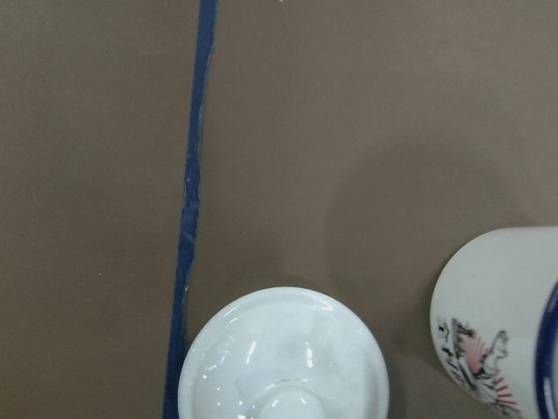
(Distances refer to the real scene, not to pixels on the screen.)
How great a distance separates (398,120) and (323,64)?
54 mm

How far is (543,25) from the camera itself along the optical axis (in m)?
0.241

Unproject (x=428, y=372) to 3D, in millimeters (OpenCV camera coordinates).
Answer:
(84, 91, 227)

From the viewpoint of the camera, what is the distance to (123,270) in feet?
0.722

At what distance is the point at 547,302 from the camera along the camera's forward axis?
0.449 ft

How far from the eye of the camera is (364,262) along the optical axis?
22.8 cm

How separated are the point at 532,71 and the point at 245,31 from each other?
0.171 meters

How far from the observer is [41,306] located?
217mm

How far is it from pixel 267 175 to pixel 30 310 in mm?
147

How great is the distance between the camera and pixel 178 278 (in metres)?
0.222

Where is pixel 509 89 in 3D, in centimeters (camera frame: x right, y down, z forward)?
(13.6, -7.2, 23.8)

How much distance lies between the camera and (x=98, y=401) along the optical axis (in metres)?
0.216

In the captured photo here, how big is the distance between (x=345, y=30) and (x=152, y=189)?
0.143m

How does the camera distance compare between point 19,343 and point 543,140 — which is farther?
point 543,140

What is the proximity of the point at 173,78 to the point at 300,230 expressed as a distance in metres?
0.111

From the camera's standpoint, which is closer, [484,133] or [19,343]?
[19,343]

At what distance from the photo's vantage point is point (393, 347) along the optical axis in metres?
0.227

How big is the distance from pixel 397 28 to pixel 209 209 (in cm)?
15.1

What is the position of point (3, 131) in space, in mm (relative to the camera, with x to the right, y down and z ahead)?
(-151, -44, 220)

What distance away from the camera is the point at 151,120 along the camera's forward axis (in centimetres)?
22.5
